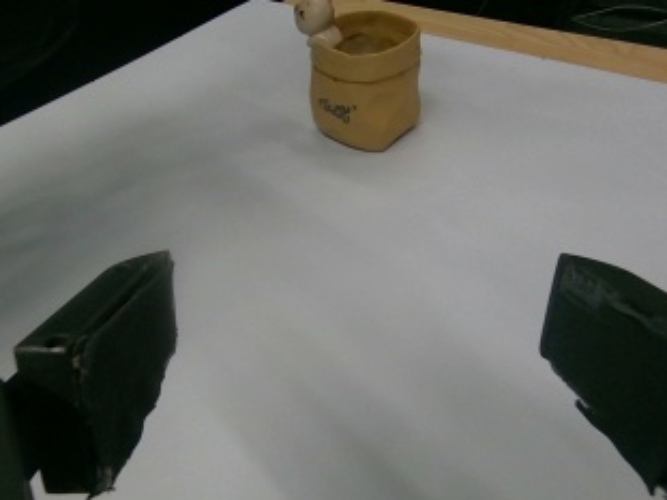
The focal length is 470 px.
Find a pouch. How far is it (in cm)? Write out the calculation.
Location: (363, 91)
Opposite edges: (312, 80), (417, 80)
Span in pixels = 417 - 312 = 105 px
Physical span: about 7.5 cm
Distance = focal length * physical span / span in pixels = 470 * 7.5 / 105 = 33.6 cm
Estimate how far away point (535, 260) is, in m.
0.26
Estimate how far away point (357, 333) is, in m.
0.25
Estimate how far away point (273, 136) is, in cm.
39.0
